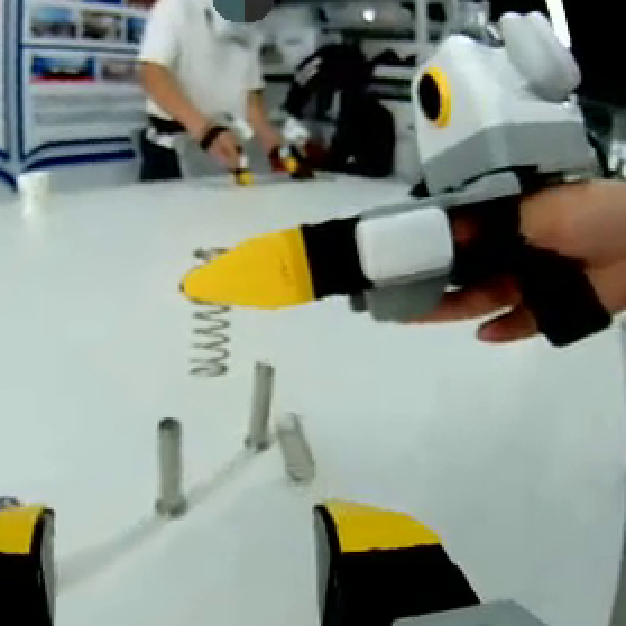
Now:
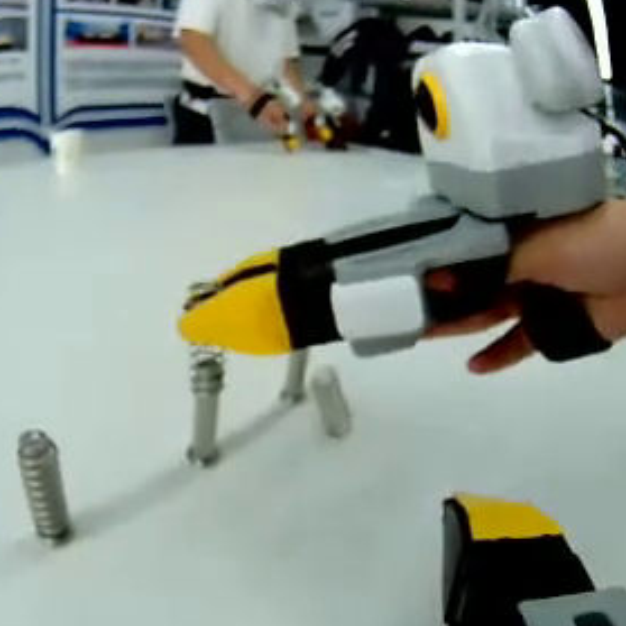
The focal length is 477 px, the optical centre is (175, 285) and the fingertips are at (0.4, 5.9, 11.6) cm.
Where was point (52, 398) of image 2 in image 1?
[27, 452]
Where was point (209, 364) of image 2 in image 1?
[171, 424]
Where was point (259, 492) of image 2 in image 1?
[226, 538]
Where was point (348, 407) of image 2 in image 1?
[311, 452]
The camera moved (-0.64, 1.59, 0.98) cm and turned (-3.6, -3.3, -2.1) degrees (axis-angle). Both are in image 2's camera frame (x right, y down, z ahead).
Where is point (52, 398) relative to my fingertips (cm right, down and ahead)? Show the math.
Same point in image 1: (27, 452)
Lens distortion: too large to triangulate
Depth by eye ≈ 27.7 cm
Right of the camera ≈ -7.4 cm
Down from the camera ≈ 6.8 cm
From the fingertips = (right, down, depth) - fingertips = (-7.4, 6.8, 27.7) - (0.4, 5.9, 11.6) = (-7.8, 0.9, 16.1) cm
Would closing now pinch that exact spot? no
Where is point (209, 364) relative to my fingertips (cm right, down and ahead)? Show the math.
Same point in image 1: (171, 424)
Lens distortion: too large to triangulate
Depth by eye ≈ 21.3 cm
Right of the camera = (x - centre x) * depth / focal length = (209 - 175) * 21.3 / 477 = 1.5 cm
Down from the camera = (y - centre y) * depth / focal length = (364 - 285) * 21.3 / 477 = 3.5 cm
From the fingertips = (right, down, depth) - fingertips = (1.5, 3.5, 21.3) - (0.4, 5.9, 11.6) = (1.1, -2.4, 9.7) cm
Would closing now pinch that exact spot? no
